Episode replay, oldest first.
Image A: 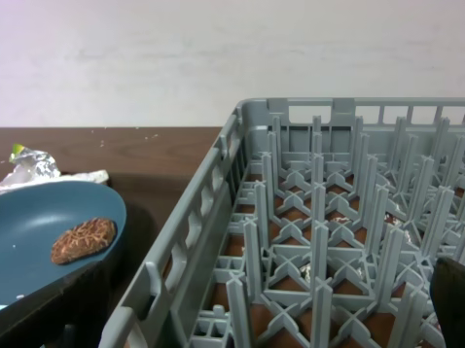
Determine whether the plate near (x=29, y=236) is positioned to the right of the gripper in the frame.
no

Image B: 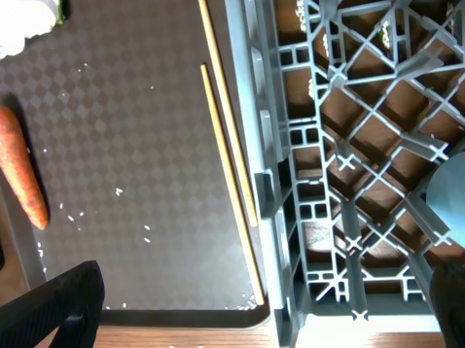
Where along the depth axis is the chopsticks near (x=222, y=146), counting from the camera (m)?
0.296

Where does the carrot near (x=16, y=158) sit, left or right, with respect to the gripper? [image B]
left

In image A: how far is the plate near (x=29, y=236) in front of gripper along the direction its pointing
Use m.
0.217

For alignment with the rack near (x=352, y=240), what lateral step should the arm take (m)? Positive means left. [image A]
-0.083

